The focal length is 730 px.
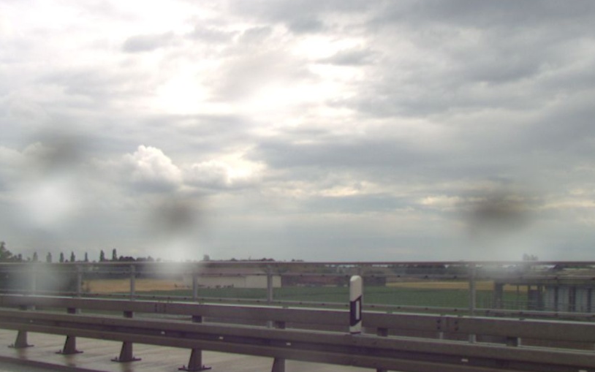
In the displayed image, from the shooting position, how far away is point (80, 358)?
992cm

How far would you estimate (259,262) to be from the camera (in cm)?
1248

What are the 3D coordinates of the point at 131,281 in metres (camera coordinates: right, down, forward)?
(-3.37, 1.87, 14.47)

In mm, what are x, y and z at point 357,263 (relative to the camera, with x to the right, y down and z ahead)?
(918, 1167, 11298)

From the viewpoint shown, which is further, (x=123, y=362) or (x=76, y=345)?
(x=76, y=345)

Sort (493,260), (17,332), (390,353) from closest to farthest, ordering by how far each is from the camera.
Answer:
(390,353) → (493,260) → (17,332)

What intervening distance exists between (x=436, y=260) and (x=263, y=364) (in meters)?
3.00

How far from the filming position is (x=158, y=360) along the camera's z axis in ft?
31.9

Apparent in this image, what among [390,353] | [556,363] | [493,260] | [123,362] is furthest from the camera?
[493,260]

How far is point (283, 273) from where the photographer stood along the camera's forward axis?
1216cm

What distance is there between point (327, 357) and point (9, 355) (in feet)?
17.9

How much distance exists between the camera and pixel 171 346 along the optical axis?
28.8 ft

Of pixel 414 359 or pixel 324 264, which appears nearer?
pixel 414 359

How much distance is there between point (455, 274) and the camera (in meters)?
10.4

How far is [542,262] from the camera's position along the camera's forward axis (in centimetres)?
970

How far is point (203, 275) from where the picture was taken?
13.3 m

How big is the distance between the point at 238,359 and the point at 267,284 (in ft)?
9.32

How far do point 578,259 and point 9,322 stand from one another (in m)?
8.31

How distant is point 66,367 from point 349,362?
404 cm

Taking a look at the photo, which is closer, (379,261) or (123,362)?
(123,362)

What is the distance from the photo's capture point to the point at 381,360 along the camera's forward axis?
6991 mm

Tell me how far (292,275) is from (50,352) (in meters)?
4.04

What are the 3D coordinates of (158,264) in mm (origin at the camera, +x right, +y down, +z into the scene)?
(-2717, 1500, 14001)
